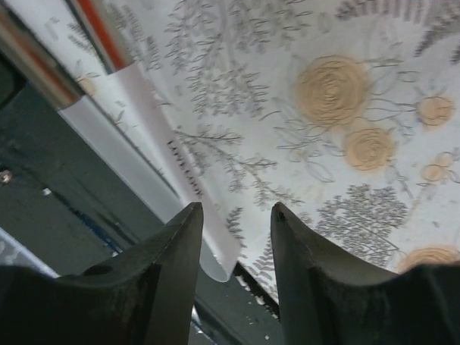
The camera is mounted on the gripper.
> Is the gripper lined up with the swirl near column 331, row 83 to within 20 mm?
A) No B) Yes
A)
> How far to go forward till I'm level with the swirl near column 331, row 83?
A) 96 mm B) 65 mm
B)
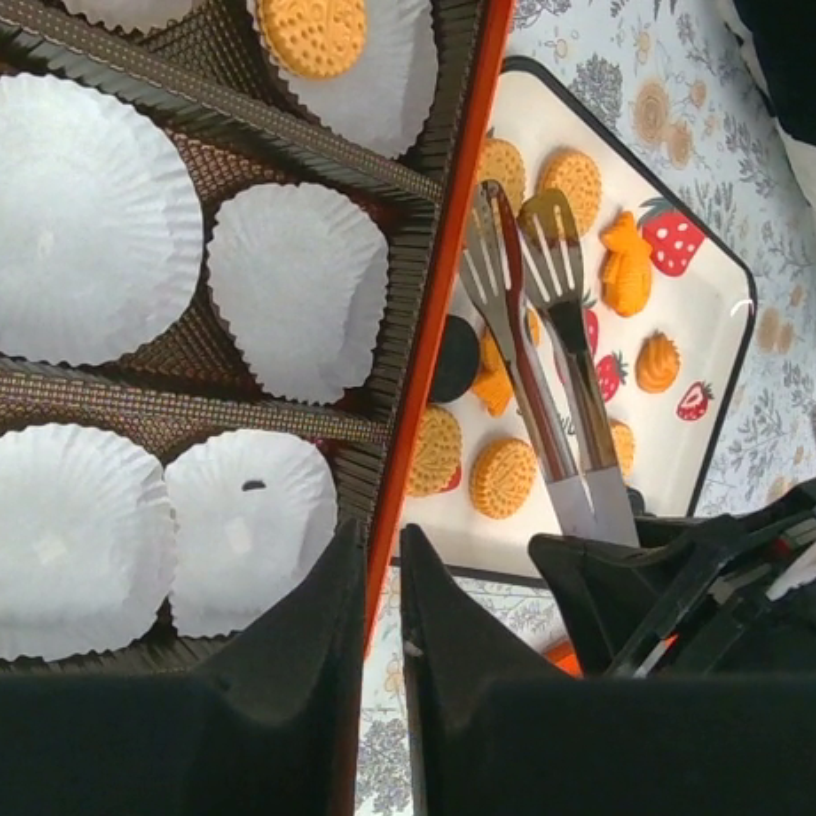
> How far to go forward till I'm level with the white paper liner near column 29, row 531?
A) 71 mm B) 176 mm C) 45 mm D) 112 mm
A)
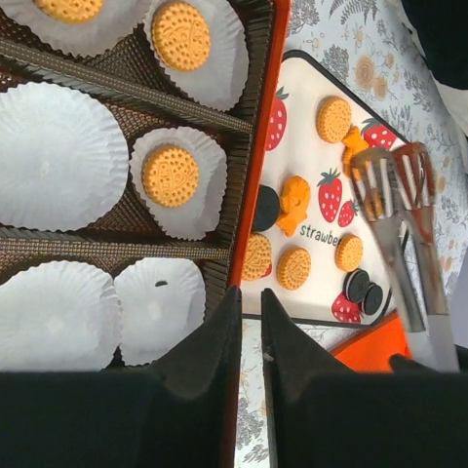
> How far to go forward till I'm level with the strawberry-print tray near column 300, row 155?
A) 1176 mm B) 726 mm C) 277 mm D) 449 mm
C)
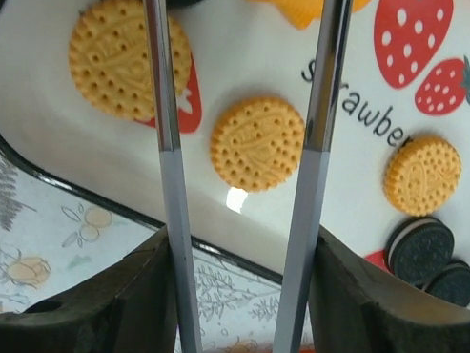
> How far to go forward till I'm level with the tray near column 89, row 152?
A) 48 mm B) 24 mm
A)
